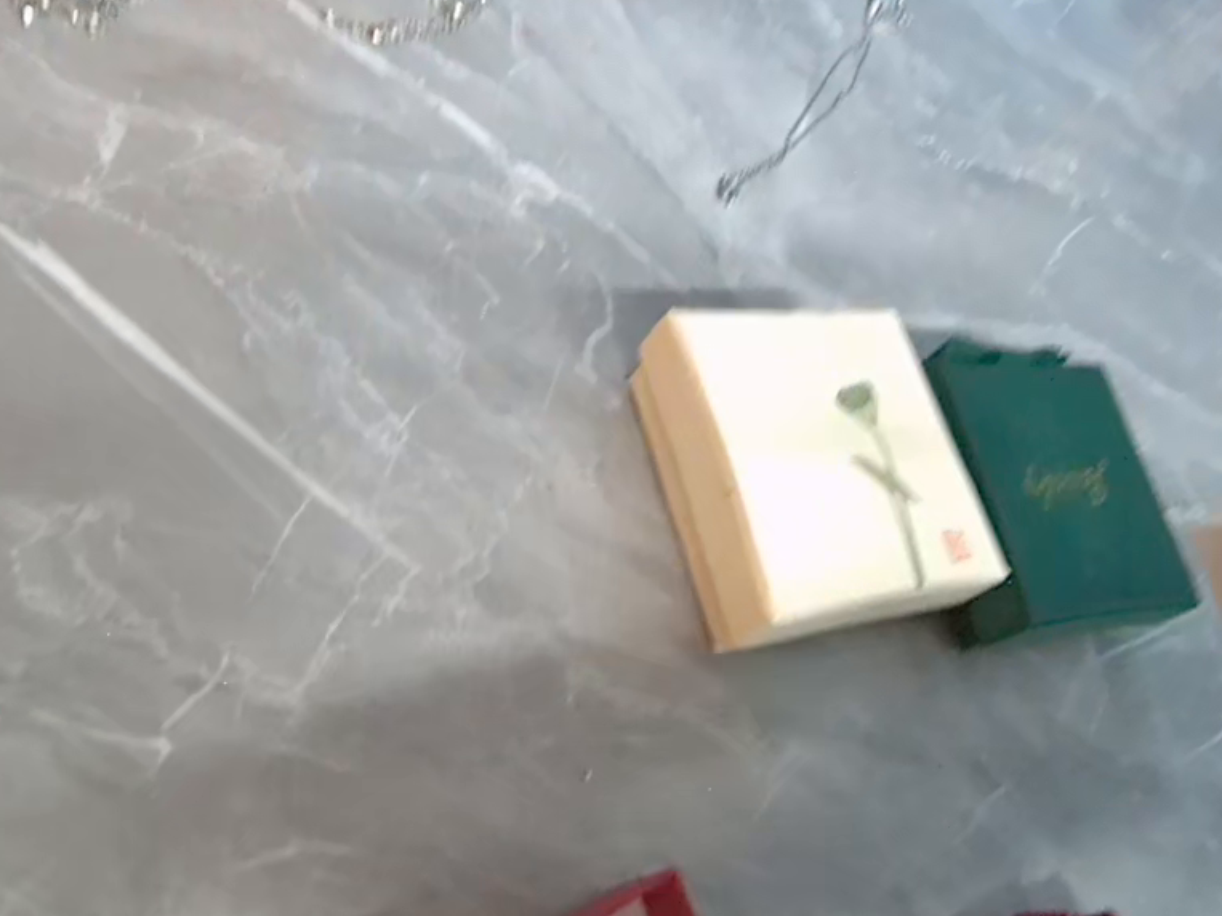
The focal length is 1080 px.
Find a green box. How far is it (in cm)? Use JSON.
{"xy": [1072, 505], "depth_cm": 34.7}
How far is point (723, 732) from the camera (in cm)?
29.5
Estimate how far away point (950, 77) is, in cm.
50.1
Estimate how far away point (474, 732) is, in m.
0.264
